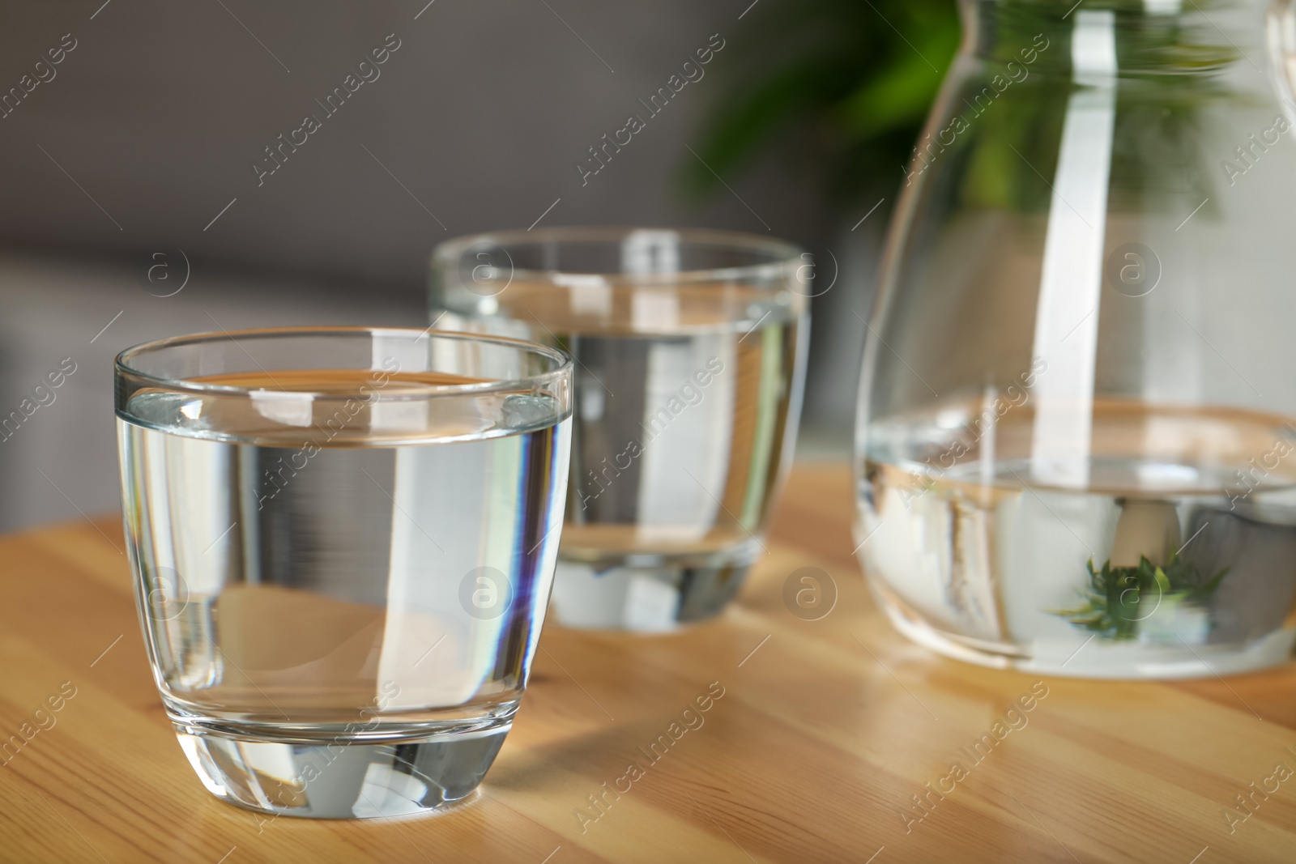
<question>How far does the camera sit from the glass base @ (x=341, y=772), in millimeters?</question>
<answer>Roughly 405mm from the viewpoint.</answer>
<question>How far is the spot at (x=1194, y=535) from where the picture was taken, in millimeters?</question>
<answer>About 471mm.</answer>
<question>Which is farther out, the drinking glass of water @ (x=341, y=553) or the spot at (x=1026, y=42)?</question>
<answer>the spot at (x=1026, y=42)</answer>
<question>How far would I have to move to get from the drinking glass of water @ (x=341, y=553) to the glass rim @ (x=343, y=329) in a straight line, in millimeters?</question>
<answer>About 61mm apart.</answer>
